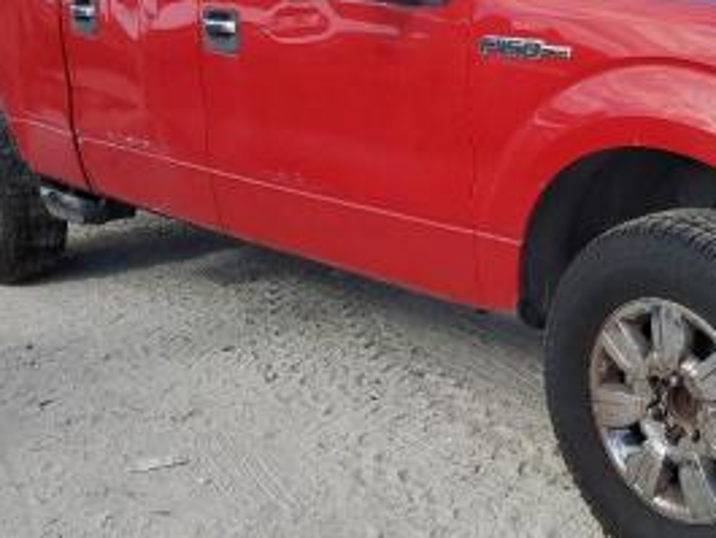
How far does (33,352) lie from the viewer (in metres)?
5.66

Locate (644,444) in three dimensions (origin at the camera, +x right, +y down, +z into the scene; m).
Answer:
(0.69, 0.43, 3.56)

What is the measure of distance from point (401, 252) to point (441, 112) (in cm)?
50

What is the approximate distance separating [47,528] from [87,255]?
3043 millimetres

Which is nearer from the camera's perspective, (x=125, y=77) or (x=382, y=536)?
(x=382, y=536)

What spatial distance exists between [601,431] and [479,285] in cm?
62

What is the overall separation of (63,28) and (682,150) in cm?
310

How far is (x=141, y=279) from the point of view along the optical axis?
6.56m

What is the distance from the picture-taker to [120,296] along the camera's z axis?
634 centimetres

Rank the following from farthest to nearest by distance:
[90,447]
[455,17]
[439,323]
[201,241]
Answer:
[201,241] > [439,323] > [90,447] > [455,17]

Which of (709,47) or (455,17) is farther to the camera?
(455,17)

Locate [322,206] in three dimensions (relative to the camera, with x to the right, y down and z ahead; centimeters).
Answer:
(-11, -19, 455)

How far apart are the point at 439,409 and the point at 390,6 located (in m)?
1.36

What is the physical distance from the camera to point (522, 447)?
173 inches

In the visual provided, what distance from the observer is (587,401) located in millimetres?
3636

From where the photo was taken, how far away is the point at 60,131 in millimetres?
5946

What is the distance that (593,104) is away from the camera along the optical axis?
351 cm

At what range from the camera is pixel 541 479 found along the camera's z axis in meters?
4.16

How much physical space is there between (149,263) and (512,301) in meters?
3.15

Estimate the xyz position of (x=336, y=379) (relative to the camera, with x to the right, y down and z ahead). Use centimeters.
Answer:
(-7, 37, 508)

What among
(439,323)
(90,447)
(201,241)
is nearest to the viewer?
(90,447)

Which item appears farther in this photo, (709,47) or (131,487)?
(131,487)

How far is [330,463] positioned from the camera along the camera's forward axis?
439cm
